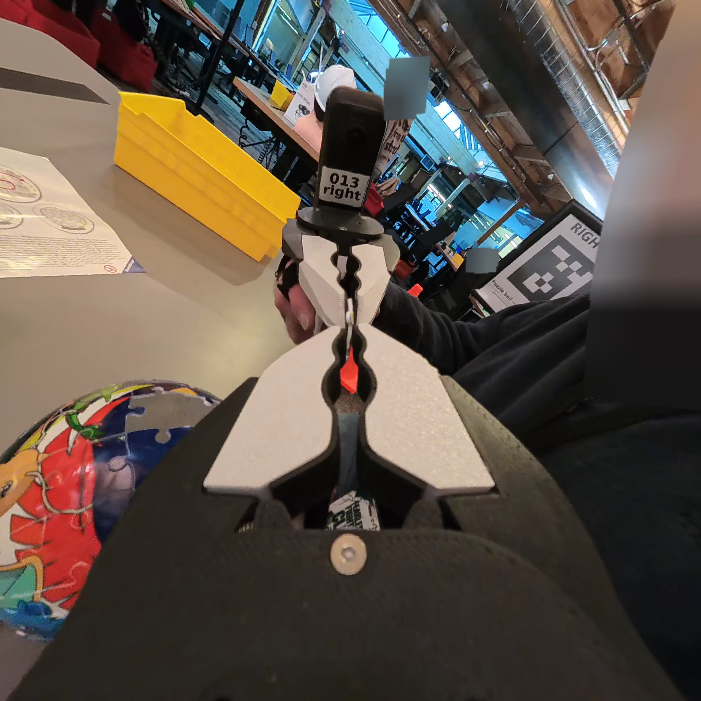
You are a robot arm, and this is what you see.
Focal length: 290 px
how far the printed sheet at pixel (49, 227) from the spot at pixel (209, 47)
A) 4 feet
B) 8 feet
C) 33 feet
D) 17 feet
D)
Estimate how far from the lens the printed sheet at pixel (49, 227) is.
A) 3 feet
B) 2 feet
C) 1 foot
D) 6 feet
C)
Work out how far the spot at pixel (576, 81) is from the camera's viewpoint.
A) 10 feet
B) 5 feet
A)
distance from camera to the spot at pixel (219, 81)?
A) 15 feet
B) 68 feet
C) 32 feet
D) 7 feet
A)
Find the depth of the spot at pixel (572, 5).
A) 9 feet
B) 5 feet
A)
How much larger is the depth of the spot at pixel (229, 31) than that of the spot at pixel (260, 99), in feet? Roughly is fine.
4 feet.
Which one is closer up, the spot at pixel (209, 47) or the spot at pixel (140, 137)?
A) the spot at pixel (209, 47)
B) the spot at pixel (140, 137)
B)
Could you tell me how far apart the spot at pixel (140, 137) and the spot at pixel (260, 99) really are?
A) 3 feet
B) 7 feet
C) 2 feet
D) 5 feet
D)
